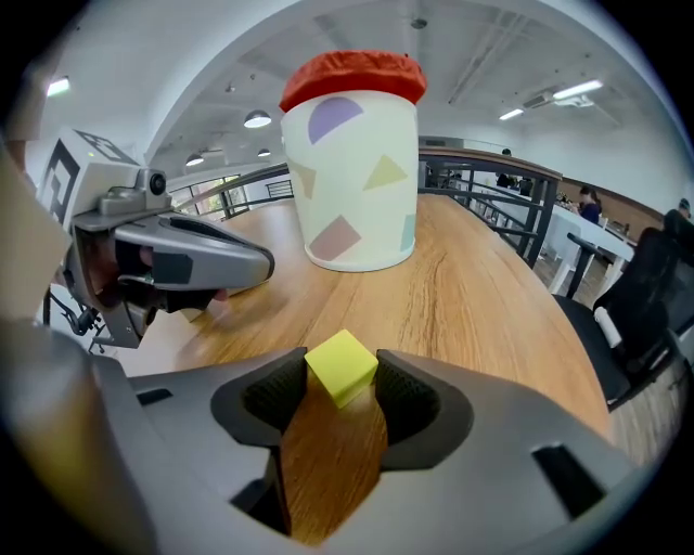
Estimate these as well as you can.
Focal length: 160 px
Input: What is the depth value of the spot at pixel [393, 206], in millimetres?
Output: Around 167mm.
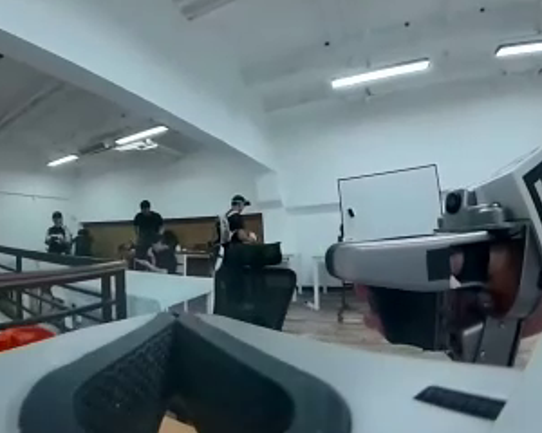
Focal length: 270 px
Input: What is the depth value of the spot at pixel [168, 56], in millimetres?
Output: Around 2077mm.
